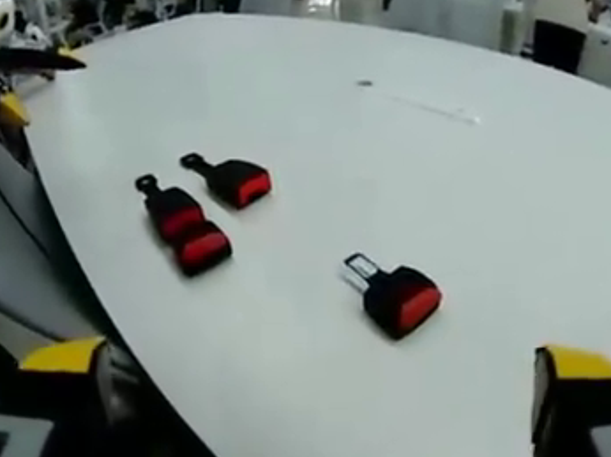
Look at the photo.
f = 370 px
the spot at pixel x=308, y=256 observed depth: 35.5 centimetres
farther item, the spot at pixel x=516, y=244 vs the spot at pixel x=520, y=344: The spot at pixel x=516, y=244
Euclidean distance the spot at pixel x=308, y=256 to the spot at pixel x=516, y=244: 22.0 centimetres
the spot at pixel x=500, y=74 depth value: 79.2 centimetres
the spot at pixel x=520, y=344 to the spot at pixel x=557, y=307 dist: 6.2 centimetres
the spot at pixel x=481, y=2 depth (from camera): 110.2 centimetres
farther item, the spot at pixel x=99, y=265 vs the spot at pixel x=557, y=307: The spot at pixel x=99, y=265
